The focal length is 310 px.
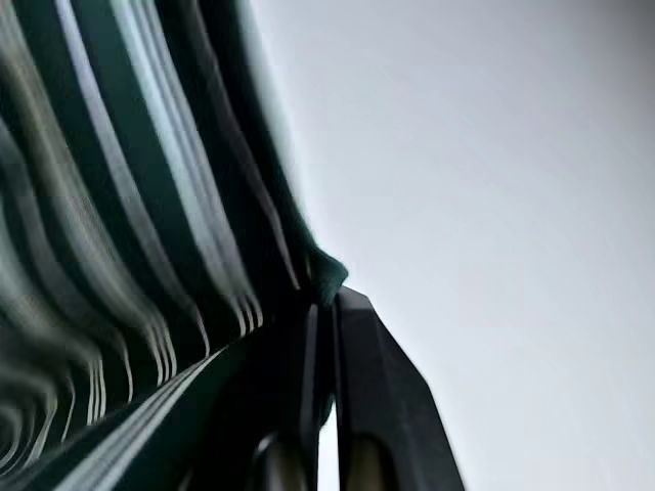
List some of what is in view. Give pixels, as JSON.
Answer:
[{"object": "T-shirt", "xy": [123, 205]}]

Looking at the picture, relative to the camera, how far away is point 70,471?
2.08 inches

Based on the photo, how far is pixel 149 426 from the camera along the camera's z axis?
2.39 inches

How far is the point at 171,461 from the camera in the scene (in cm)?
5.3

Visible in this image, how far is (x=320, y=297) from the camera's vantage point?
0.082m

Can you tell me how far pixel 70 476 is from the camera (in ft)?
0.173

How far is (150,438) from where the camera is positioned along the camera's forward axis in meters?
0.058

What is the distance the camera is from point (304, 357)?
65 millimetres

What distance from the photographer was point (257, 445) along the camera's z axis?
0.178ft
